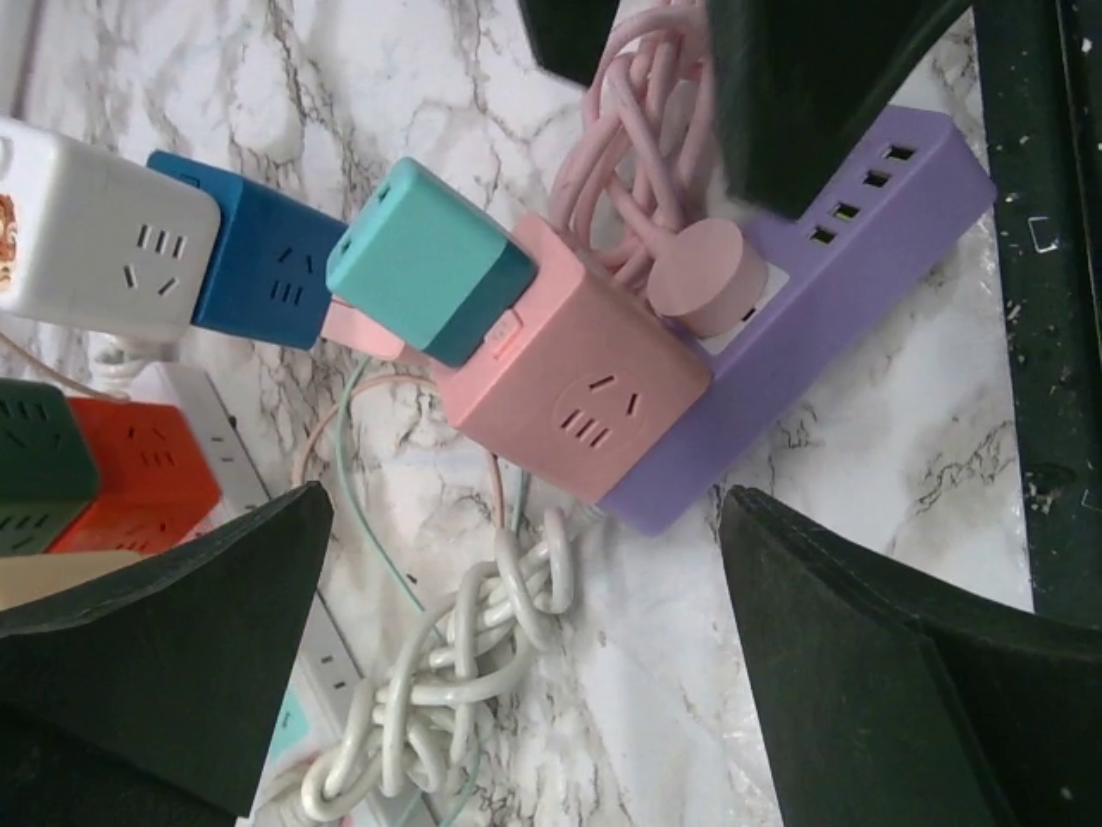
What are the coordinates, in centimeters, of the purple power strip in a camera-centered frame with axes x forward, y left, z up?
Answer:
[18.7, -10.0, 6.5]
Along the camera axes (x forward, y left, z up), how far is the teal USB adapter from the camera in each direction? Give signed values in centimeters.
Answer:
[18.0, 3.5, 4.2]
